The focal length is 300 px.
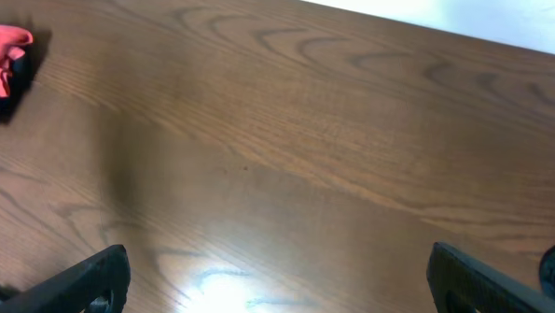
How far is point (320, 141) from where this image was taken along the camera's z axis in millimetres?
541

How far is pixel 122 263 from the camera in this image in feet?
0.31

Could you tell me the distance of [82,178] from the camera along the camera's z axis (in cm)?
59.0

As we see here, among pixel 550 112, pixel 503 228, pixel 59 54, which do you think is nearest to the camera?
pixel 503 228

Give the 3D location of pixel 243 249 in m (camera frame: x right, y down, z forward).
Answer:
(-0.057, 0.157, 0.511)

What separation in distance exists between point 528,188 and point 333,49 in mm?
399

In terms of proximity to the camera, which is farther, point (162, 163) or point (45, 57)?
point (45, 57)

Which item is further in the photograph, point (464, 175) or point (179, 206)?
point (179, 206)

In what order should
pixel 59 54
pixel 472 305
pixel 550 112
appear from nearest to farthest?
pixel 472 305 → pixel 550 112 → pixel 59 54

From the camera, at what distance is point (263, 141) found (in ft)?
1.82

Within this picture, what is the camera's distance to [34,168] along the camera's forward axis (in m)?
0.61

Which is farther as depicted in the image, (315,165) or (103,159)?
(103,159)

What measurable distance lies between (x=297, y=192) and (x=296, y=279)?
14.2 centimetres

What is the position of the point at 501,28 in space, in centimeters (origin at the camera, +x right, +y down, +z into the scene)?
(38.1, -21.7, 51.2)

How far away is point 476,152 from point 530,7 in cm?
23.1

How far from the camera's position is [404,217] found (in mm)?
488

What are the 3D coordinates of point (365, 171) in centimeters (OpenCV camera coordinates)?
(14.9, 2.5, 51.5)

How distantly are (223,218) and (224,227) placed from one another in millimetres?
16

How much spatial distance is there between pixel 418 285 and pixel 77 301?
19.43 inches

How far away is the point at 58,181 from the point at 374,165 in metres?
0.61

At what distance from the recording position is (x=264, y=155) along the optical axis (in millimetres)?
549

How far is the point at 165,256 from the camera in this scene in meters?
0.53

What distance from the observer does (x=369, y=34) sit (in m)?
0.58
